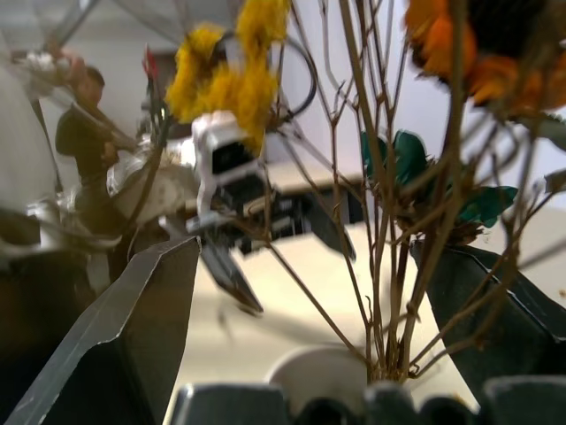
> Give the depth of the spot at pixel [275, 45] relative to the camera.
Looks like 13.8 centimeters.
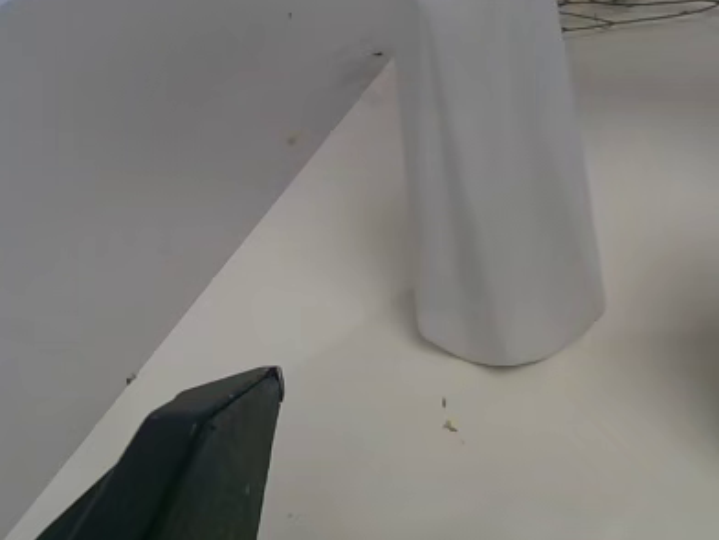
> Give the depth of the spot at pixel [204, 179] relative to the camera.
Looks like 43.5 centimeters.
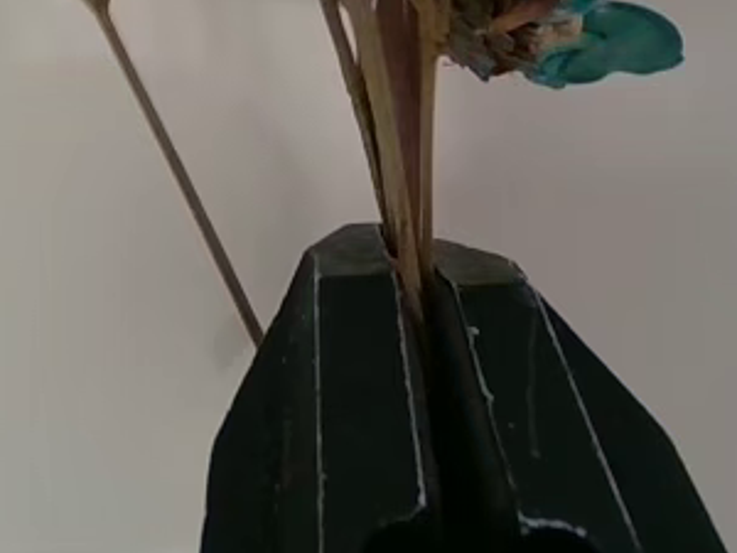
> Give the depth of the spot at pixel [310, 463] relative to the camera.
Looks like 6.5 centimeters.
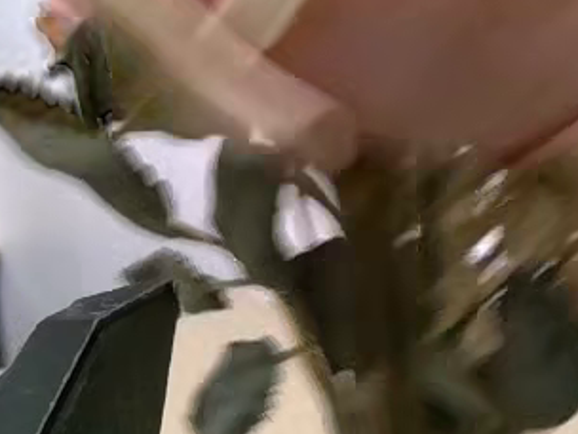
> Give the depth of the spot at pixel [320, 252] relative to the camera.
Looks like 10.1 centimeters.
